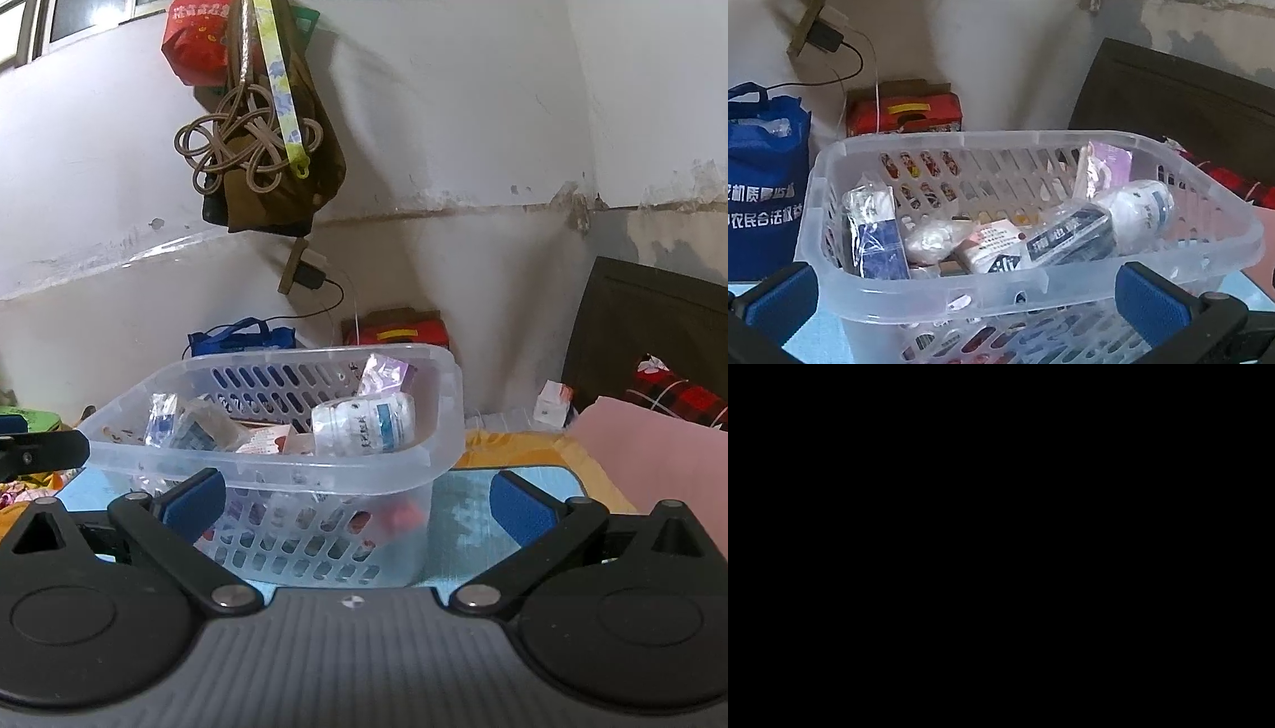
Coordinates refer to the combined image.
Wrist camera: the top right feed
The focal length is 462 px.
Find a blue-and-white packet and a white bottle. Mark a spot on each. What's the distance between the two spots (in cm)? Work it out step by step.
Blue-and-white packet: pixel (877, 233), depth: about 28.8 cm
White bottle: pixel (1142, 211), depth: about 31.2 cm
Difference in the image plane: about 18.3 cm
Depth difference = 31.2 - 28.8 = 2.4 cm
Total distance = sqrt(difference in the image plane^2 + depth difference^2) = sqrt(18.3^2 + 2.4^2) = 18.5 cm
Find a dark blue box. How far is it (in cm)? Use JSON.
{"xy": [1068, 239], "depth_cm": 22.3}
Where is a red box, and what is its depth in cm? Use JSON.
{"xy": [905, 112], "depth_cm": 102.5}
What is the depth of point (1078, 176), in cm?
38.7
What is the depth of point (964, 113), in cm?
116.5
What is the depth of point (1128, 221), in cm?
30.5
